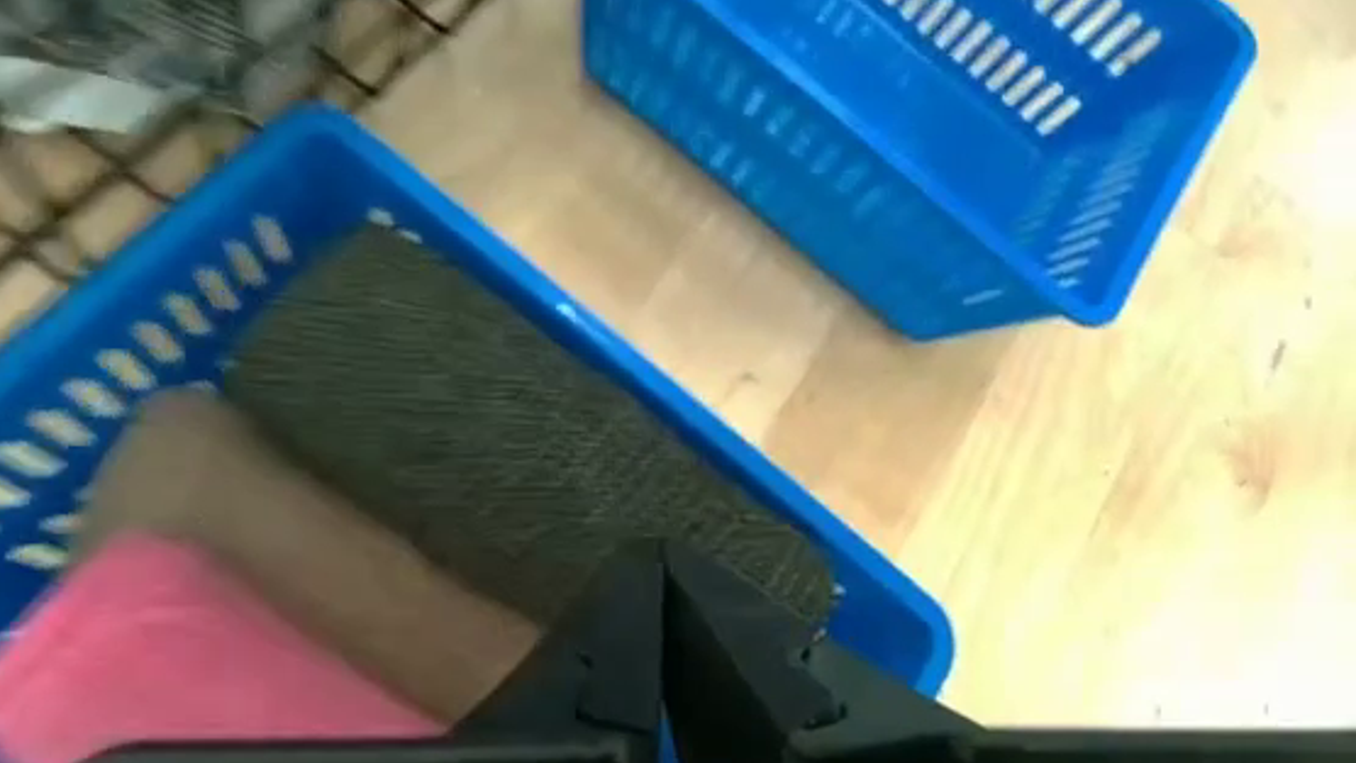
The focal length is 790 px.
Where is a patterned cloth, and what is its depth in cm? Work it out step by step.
Position in the image: (398, 379)
Edge pixels: (462, 577), (606, 380)
Apparent span = √((606 − 462)² + (577 − 380)²) = 244 px
Actual span ≈ 3.9 cm
Depth = focal length × actual span ÷ apparent span = 790 × 3.9 ÷ 244 = 12.6 cm
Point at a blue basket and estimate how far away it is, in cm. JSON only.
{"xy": [952, 123], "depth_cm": 24.0}
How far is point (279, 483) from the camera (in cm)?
12.6
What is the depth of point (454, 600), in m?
0.125
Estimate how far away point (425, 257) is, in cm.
13.2
